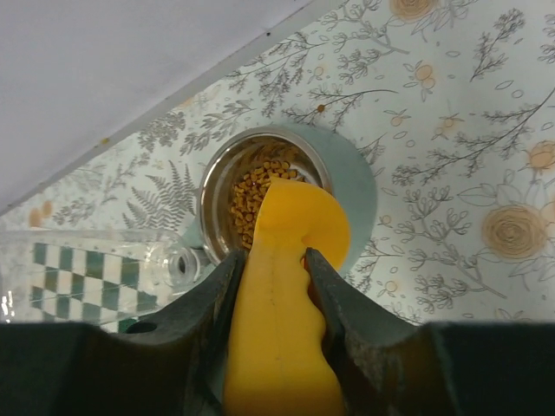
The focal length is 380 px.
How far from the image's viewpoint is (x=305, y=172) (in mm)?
318

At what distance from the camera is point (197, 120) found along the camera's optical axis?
0.425m

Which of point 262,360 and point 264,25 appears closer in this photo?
point 262,360

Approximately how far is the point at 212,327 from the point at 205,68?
0.396 meters

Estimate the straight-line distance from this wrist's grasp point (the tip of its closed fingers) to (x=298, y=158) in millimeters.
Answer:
176

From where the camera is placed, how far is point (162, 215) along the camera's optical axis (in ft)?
1.460

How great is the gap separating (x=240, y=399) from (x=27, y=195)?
2.244 feet

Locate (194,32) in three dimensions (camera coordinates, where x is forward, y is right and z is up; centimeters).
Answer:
(36.9, -8.2, 17.3)

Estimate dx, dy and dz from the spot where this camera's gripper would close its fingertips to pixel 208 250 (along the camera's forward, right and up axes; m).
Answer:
(0.184, -0.060, -0.018)

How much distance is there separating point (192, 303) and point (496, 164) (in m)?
0.260

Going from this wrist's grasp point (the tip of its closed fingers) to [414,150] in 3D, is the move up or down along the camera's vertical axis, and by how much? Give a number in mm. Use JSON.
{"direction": "up", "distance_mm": 66}

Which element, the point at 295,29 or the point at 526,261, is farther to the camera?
the point at 295,29

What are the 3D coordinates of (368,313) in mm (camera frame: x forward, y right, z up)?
(84, 20, -24)

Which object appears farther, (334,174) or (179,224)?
(179,224)

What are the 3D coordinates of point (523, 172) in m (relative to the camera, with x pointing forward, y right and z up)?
(0.262, 0.173, 0.025)

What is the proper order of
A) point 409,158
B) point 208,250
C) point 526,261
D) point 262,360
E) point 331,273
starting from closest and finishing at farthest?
point 262,360 < point 331,273 < point 526,261 < point 409,158 < point 208,250

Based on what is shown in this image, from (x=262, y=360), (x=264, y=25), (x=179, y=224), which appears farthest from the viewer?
(x=179, y=224)

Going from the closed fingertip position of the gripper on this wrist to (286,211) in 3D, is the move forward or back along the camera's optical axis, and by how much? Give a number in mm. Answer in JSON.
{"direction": "forward", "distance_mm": 26}

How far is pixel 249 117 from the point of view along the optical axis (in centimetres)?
38.7

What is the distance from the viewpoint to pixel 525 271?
25.8cm

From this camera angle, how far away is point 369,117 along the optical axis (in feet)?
1.055

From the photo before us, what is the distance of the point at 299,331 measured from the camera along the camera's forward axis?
0.272ft

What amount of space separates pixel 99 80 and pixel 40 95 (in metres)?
0.065

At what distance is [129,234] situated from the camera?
0.473 m

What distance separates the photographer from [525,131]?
0.262 m

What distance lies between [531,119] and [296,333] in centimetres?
26.5

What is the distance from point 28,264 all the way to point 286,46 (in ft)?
1.753
